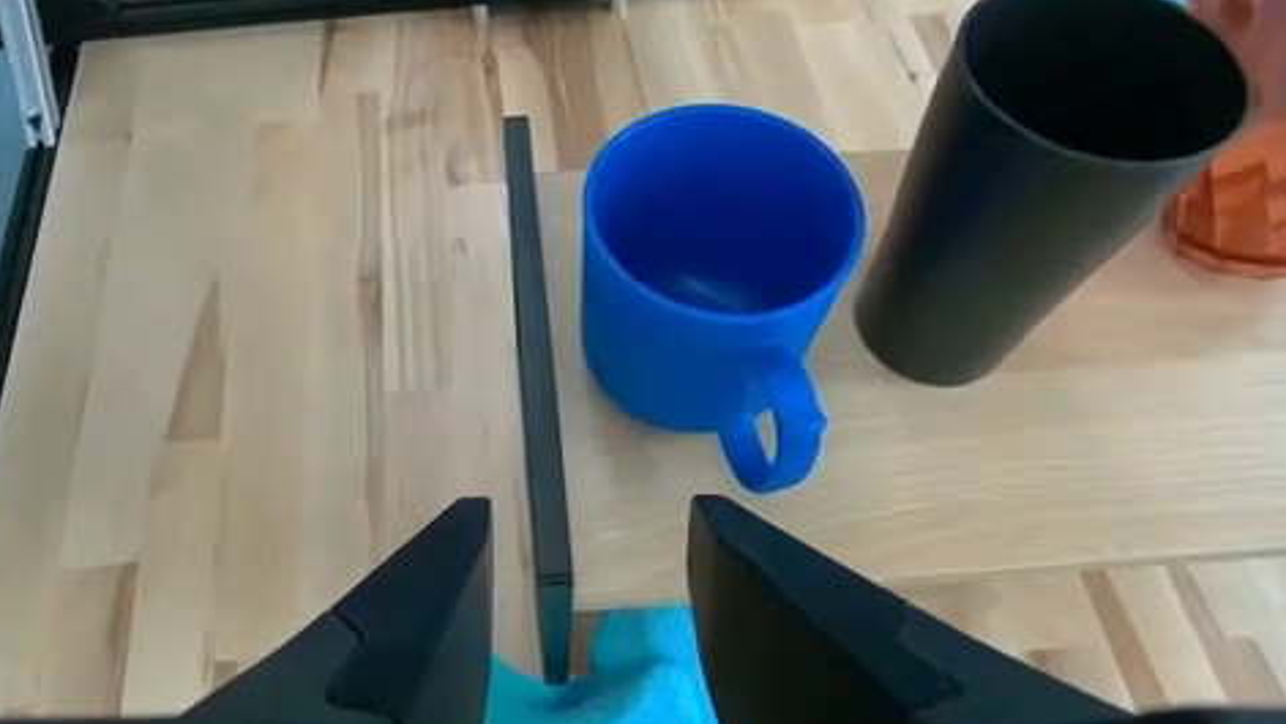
Right or left: which direction should I push the black cup to widen its gap from the photo's centre line?
(A) right
(B) left
Answer:
(A) right
Scanning this image right to left, as in Arabic, would you reach the black cup before or after the centre?
(A) after
(B) before
Answer:
(B) before
